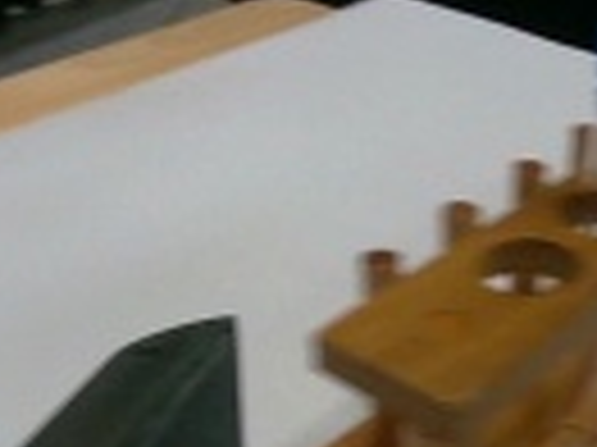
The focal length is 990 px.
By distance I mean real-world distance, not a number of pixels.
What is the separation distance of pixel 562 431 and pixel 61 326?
6.71 inches

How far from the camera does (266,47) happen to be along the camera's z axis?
1.821 ft

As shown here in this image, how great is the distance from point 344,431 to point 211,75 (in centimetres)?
27.7

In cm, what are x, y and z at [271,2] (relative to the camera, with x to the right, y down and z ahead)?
(-1.4, -14.2, 68.4)

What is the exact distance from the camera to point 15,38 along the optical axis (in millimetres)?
2345

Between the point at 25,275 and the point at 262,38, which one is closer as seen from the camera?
the point at 25,275

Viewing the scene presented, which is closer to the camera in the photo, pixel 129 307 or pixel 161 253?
pixel 129 307

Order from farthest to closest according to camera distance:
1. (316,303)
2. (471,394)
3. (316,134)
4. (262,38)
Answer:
(262,38)
(316,134)
(316,303)
(471,394)

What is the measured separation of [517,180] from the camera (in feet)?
0.88

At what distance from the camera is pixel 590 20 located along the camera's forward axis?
1100 millimetres

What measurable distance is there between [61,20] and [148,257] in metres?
2.15

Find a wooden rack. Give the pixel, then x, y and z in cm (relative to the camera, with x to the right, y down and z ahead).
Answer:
(467, 353), at (3.1, 2.4, 17.7)

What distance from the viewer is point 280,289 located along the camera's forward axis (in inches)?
13.91

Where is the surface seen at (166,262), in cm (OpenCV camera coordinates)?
(-4.6, 1.5, 37.3)

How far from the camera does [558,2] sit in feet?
3.70

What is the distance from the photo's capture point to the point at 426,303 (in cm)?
19.3

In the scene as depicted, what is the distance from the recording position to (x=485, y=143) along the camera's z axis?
44.8 cm

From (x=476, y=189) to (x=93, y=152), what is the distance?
164 millimetres
